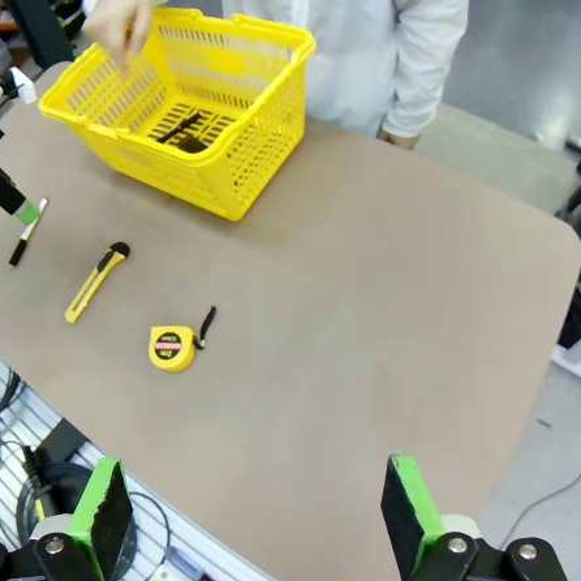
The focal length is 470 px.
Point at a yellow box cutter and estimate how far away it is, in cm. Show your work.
Location: (119, 250)
Endpoints: (65, 319), (124, 244)
Size in pixels = sqrt((124 - 65)**2 + (319 - 244)**2) = 95 px
Real size ~ 14.4 cm
Distance = focal length * real size / size in pixels = 470 * 14.4 / 95 = 71.2 cm
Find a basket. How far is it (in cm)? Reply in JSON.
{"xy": [223, 81], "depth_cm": 69.9}
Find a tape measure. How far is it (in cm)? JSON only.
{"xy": [175, 344], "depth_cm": 60.3}
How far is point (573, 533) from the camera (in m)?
1.144
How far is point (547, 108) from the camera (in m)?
1.692
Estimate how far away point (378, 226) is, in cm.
62.4
